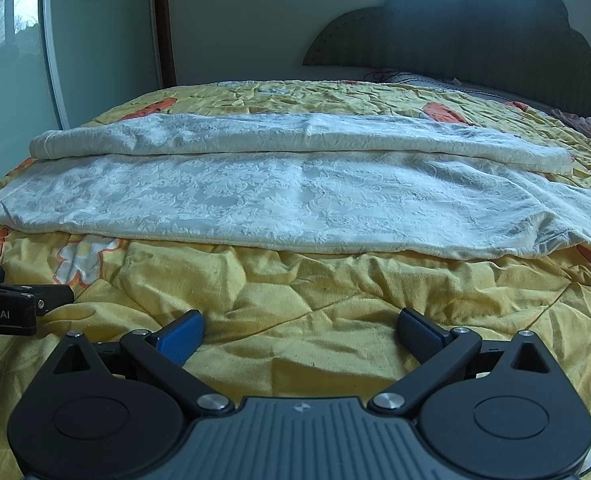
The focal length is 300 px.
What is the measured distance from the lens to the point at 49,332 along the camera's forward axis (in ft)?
0.405

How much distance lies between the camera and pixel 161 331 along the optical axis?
0.338 feet

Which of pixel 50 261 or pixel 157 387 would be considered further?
pixel 50 261

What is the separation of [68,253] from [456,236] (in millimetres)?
280

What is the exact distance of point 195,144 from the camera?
302 mm

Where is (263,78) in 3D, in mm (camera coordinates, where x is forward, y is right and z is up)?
(1376, -166, 825)

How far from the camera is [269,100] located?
0.513 metres

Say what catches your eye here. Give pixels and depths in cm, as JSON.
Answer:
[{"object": "dark scalloped headboard", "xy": [486, 47], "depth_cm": 104.5}, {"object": "crumpled yellow quilt", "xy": [305, 296], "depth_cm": 15.8}]

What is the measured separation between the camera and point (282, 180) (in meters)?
0.248

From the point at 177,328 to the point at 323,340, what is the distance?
6.5 centimetres

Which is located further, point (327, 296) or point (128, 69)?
point (128, 69)

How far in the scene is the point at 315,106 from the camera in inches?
17.76

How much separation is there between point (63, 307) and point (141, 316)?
0.175 ft

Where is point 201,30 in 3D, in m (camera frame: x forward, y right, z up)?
(1.233, -0.495, 1.091)

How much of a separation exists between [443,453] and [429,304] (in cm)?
11.9

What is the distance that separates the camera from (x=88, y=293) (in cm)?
15.7

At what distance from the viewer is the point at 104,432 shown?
40 mm

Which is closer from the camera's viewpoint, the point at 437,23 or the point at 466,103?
the point at 466,103
